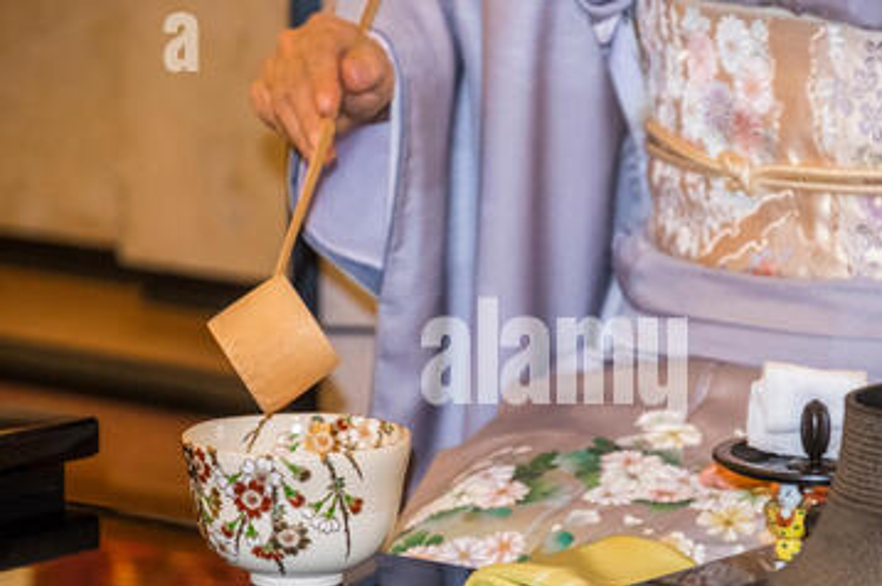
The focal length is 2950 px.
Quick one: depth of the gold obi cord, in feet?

7.2

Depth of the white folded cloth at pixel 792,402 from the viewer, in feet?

5.5

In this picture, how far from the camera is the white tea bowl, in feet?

5.4

